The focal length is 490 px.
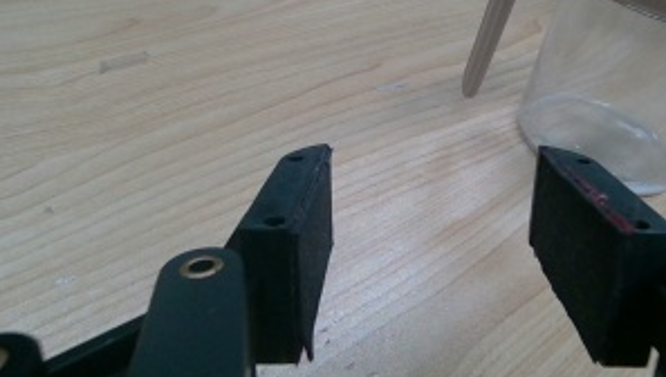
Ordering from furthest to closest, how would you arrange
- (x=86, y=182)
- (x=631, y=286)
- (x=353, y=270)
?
(x=86, y=182) → (x=353, y=270) → (x=631, y=286)

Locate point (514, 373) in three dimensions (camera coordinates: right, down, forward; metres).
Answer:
(0.052, 0.053, 0.137)

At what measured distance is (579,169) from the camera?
0.09 metres

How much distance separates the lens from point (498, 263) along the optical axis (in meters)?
0.16

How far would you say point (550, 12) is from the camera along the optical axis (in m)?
0.32

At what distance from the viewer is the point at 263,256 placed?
7.4 centimetres

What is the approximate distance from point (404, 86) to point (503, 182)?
0.244 ft

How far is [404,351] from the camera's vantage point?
0.463ft

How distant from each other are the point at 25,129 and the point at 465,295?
0.17 meters

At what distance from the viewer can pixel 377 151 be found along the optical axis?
20.2 centimetres

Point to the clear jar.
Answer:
(651,57)

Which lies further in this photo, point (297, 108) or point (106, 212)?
point (297, 108)

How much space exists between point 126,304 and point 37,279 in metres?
0.03

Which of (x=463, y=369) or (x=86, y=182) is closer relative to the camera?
(x=463, y=369)

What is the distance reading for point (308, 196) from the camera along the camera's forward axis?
0.272 ft

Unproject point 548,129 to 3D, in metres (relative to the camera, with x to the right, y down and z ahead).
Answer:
(0.091, -0.025, 0.196)

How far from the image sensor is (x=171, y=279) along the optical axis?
6.7 cm

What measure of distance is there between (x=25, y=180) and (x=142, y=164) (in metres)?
0.04
